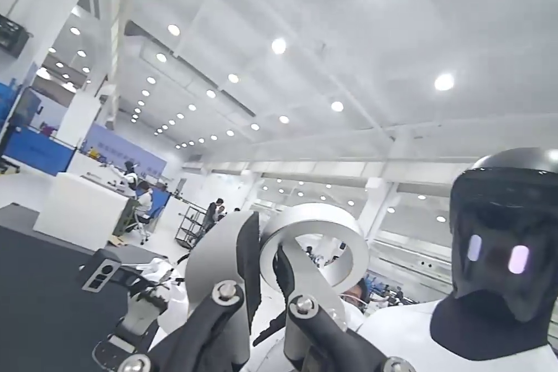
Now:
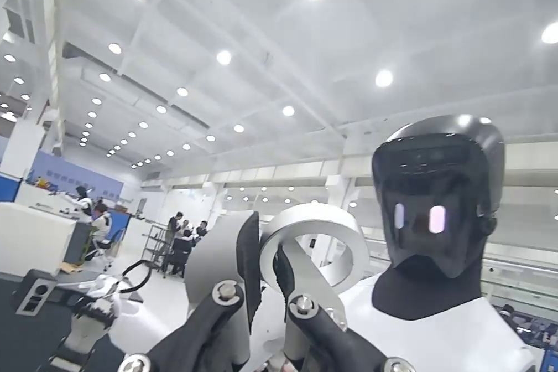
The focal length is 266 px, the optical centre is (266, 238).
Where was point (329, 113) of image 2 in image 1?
[381, 112]
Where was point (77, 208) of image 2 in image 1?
[123, 182]
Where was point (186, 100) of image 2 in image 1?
[236, 86]
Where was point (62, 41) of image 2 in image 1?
[125, 18]
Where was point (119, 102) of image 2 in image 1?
[171, 83]
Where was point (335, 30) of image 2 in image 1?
[399, 27]
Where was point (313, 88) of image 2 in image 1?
[367, 86]
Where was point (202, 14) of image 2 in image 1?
[263, 1]
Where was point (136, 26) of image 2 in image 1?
[197, 9]
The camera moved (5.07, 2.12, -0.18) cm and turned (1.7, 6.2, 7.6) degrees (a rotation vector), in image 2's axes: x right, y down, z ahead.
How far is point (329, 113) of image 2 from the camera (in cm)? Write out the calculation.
Same point in image 1: (381, 112)
Lens distortion: small
Without the rotation = (381, 112) rotated by (-1.7, -6.2, -7.6) degrees = (331, 114)
Parallax in x = 331 − 329 = 2 px, too small to triangulate
Estimated depth ≈ 495.2 cm
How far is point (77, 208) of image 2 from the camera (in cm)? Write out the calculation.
Same point in image 1: (123, 182)
Lens distortion: too large to triangulate
Estimated depth ≈ 403.7 cm
